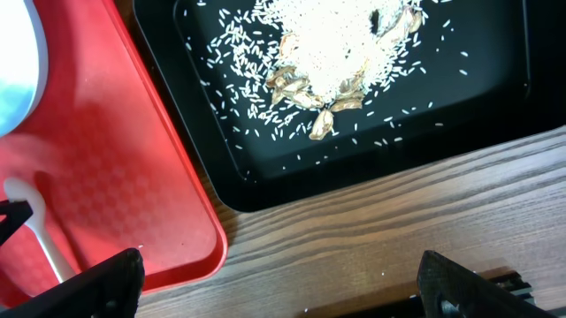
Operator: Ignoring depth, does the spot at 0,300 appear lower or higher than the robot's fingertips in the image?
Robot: In the image, the spot at 0,300 appears lower than the robot's fingertips.
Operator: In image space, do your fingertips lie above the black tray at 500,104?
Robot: No.
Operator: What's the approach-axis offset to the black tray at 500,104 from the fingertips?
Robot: That'd be 15.2 centimeters.
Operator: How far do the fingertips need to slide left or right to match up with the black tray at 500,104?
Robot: Close to 17.3 centimeters right.
